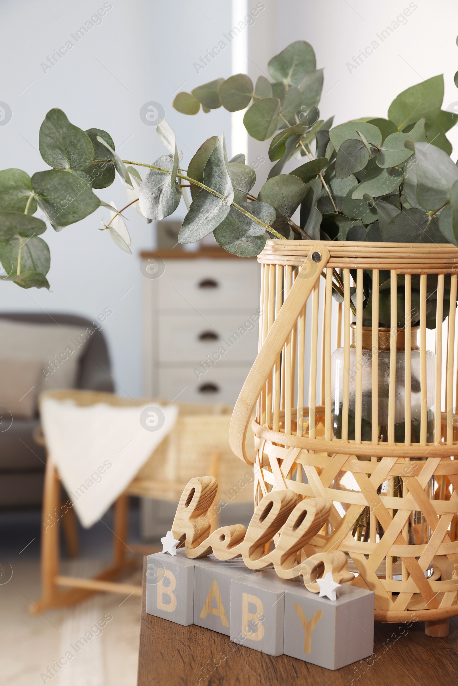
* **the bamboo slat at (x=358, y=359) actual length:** 5.3 in.
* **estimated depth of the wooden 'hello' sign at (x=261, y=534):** 27.9 in.
